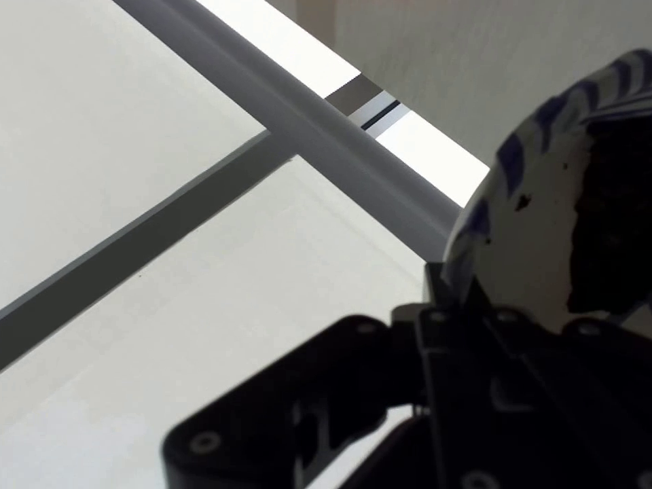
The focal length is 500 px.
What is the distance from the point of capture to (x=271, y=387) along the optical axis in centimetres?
9.9

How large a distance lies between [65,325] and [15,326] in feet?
0.140

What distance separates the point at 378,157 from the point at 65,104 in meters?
0.385

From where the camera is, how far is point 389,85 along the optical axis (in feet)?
1.700

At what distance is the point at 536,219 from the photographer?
166mm

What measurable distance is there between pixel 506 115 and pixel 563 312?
0.291m

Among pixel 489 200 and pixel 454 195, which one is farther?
pixel 454 195

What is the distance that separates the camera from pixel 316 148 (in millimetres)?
629

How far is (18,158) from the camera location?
579 mm

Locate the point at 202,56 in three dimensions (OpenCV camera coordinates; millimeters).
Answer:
(-168, -256, 691)

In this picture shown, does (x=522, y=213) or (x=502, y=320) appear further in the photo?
(x=522, y=213)

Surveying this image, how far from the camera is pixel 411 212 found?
58.9 centimetres

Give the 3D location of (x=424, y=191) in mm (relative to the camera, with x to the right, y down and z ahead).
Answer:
(121, -64, 602)

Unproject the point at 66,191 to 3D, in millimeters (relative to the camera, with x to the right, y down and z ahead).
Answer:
(-284, -58, 566)

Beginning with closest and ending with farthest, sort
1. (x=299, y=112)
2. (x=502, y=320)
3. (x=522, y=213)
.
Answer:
(x=502, y=320) < (x=522, y=213) < (x=299, y=112)

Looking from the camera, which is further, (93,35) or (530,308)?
(93,35)

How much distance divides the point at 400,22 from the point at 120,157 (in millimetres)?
353

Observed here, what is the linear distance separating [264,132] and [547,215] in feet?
1.663

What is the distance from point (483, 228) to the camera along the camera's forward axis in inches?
5.16

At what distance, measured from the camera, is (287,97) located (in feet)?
2.144

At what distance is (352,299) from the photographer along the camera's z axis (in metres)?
0.549

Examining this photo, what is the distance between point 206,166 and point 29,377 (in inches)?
11.15

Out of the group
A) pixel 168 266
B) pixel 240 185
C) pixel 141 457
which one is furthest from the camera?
pixel 240 185
